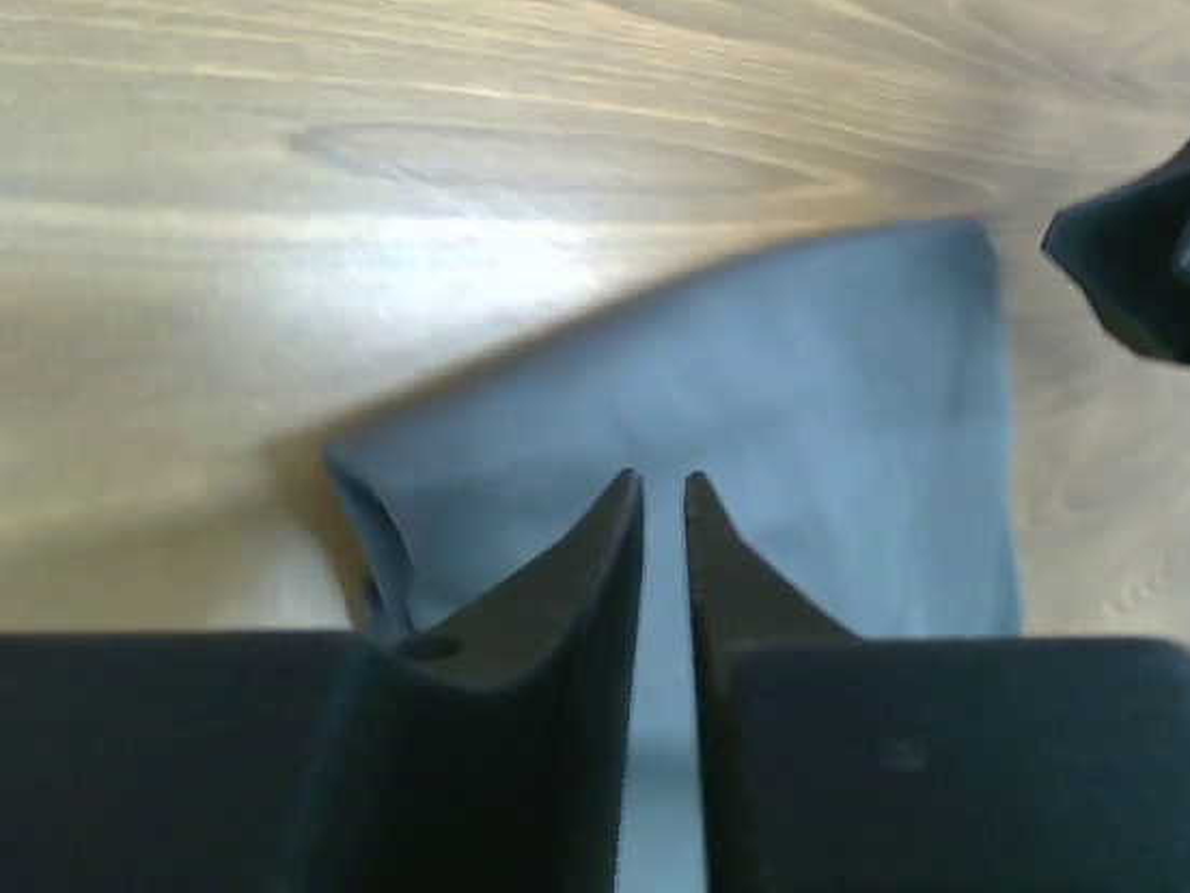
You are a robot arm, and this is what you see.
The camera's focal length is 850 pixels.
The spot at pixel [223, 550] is 0cm above the table.
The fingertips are 7cm off the table.
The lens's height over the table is 18cm.
